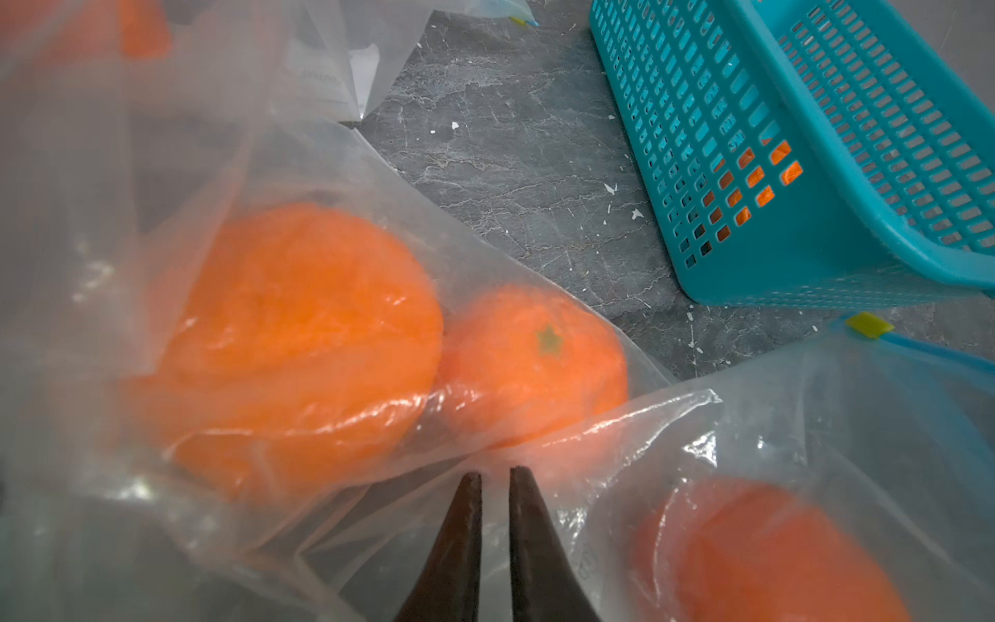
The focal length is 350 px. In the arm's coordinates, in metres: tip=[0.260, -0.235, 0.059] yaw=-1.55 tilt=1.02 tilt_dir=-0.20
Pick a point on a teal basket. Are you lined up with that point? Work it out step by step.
Teal basket: pixel (813, 139)
Where the gripper would land if lowered straight down: (457, 497)
Gap right in the picture: about 0.101 m
Gap up in the picture: about 0.105 m
Picture right, in the arm's axes = (cos(yaw), sin(yaw)) = (cos(-1.55), sin(-1.55)) = (0.021, -1.000)
Picture up, in the arm's axes = (-sin(yaw), cos(yaw)) = (1.000, 0.021)
Move = gap right * picture right + gap up * picture up = 0.101 * (0.021, -1.000) + 0.105 * (1.000, 0.021) = (0.107, -0.099) m
Goal = tip + move = (0.260, -0.235) + (0.107, -0.099) = (0.367, -0.334) m
Length of the move = sqrt(0.107^2 + (-0.099)^2) = 0.146 m
Lined up (within 0.02 m)? 0.146 >= 0.02, so no
